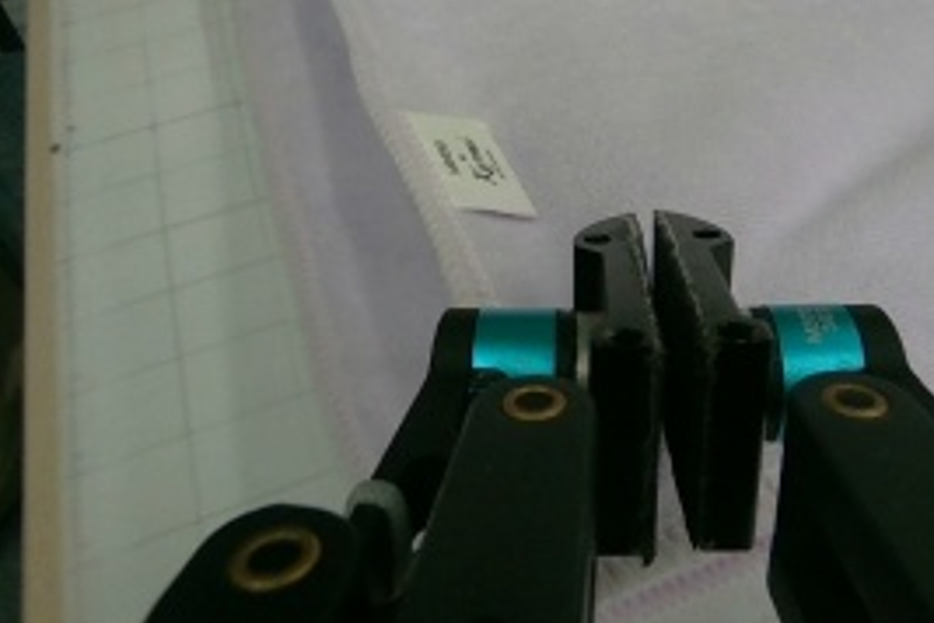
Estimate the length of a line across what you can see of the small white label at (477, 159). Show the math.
Real size ≈ 1.7 cm
Endpoints: (442, 180), (499, 147)
Apparent size = √((499 - 442)² + (180 - 147)²) = 66 px
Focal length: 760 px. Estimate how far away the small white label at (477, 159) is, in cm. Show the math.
Distance = focal length · real size / apparent size = 760 · 1.7 / 66 = 19.6 cm
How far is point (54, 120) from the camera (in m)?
0.21
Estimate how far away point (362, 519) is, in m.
0.07
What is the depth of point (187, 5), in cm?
24.3
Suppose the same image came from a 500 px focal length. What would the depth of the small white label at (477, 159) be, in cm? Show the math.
Distance = focal length · real size / apparent size = 500 · 1.7 / 66 = 12.9 cm
